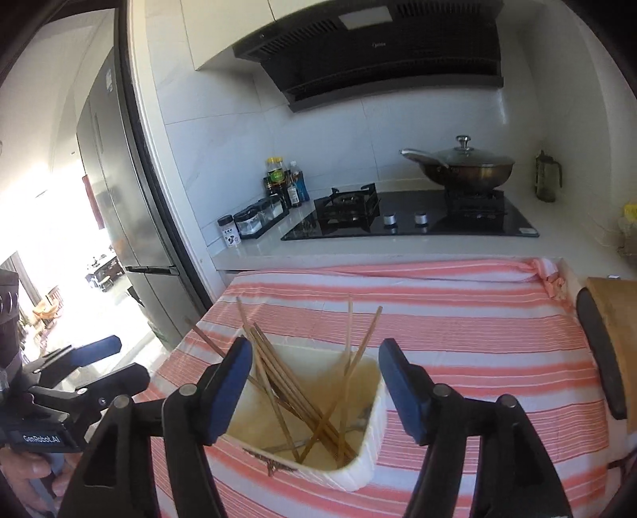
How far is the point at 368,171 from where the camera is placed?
998mm

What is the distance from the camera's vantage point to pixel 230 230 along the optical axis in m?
0.800

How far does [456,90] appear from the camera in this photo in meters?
0.627

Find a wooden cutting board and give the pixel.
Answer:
(613, 318)

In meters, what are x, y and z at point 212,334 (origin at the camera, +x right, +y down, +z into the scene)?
(-0.240, 0.138, 0.531)

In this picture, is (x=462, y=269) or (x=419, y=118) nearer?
(x=462, y=269)

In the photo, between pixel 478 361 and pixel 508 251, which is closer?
pixel 478 361

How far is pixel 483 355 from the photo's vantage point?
0.984 feet

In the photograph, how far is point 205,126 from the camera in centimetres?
72.4

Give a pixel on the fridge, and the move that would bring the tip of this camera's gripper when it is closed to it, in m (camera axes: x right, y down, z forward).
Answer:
(119, 199), offset (-0.903, -0.391, 0.695)

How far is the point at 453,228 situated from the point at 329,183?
0.698 metres

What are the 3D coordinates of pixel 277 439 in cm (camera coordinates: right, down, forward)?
(-5.2, 22.8, 28.5)

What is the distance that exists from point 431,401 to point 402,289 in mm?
438

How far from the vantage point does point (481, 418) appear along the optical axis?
6.2cm

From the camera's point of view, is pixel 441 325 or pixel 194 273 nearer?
pixel 441 325

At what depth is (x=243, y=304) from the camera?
0.606 metres

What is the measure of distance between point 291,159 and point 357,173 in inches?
12.99

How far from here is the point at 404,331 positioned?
39.8cm

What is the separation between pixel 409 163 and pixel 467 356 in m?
0.854
